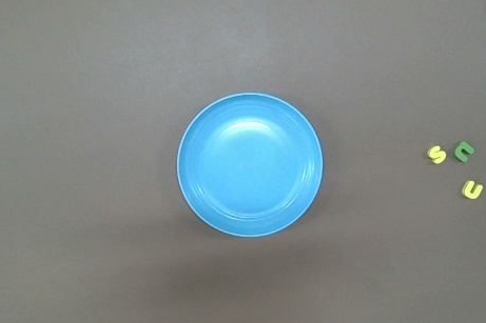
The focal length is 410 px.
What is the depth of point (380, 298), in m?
0.618
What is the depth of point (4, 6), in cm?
53.5
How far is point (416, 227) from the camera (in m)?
0.602
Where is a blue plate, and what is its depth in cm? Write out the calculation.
Position in the image: (250, 164)
Edge pixels: (198, 113), (301, 215)
Span in pixels = √((301 - 198)² + (215 - 113)²) = 145 px
Physical span ≈ 19.7 cm
Distance = focal length × physical span / span in pixels = 410 × 19.7 / 145 = 55.7 cm
